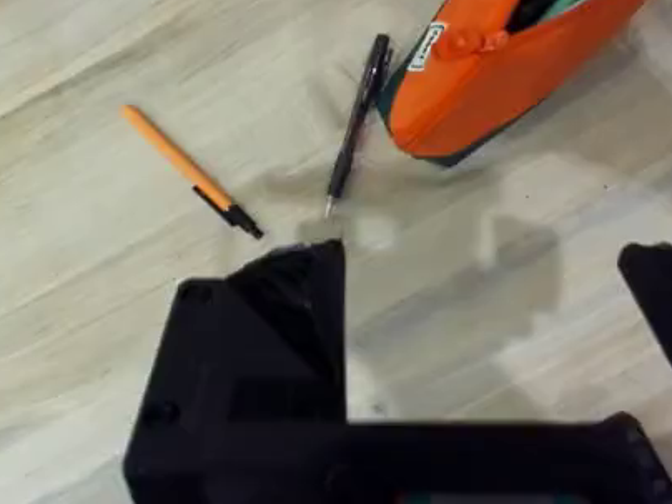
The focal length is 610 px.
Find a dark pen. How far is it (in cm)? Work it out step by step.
Location: (358, 122)
Edge pixels: (332, 211), (386, 36)
Apparent span = √((386 − 332)² + (211 − 36)²) = 183 px
Actual span ≈ 13.7 cm
Distance = focal length × actual span / apparent span = 610 × 13.7 / 183 = 45.7 cm
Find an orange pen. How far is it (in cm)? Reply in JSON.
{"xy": [188, 170], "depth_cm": 46.2}
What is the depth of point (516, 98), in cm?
40.9
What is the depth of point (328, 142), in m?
0.46
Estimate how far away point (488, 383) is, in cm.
45.7
